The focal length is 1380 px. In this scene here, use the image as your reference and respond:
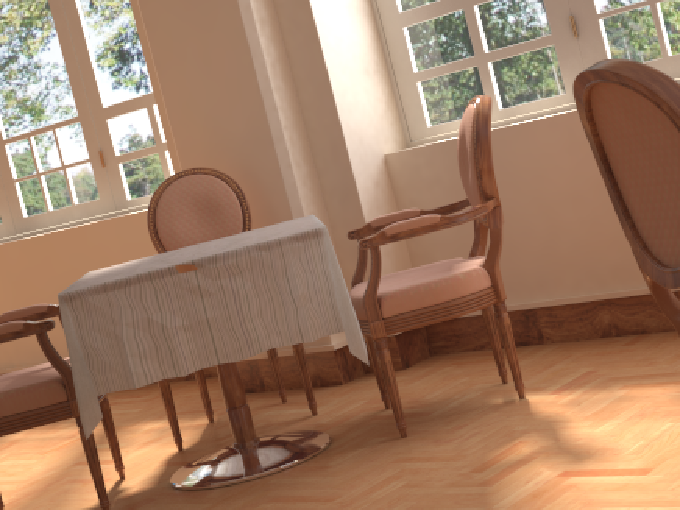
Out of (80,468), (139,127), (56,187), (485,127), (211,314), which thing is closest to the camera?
(211,314)

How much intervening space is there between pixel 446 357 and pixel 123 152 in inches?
82.6

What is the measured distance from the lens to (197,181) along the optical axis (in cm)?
516

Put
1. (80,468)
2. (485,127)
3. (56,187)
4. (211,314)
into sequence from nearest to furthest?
(211,314)
(485,127)
(80,468)
(56,187)

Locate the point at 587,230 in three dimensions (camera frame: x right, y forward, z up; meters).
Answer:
(0.86, 4.80, 0.09)

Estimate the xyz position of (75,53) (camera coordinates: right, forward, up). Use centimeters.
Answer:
(-126, 658, 96)

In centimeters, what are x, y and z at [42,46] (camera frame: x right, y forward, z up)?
(-145, 673, 102)

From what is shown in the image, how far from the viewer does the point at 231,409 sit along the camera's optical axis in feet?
14.1

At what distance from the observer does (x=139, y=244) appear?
6.35 metres

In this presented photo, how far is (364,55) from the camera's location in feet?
17.4

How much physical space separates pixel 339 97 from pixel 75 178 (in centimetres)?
210

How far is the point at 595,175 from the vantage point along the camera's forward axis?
4728 millimetres

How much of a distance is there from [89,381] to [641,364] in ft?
5.53

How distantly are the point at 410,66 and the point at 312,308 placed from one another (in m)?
1.68

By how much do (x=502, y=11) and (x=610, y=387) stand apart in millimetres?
1579

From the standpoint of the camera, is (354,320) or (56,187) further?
(56,187)

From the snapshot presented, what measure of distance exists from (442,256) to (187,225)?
0.96 metres

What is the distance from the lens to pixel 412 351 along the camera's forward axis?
17.3ft

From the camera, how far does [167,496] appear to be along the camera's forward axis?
4145mm

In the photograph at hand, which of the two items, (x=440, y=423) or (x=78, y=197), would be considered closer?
(x=440, y=423)

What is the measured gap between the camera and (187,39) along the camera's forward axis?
535 centimetres

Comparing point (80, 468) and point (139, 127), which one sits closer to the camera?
point (80, 468)

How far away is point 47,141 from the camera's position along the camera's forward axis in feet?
22.5
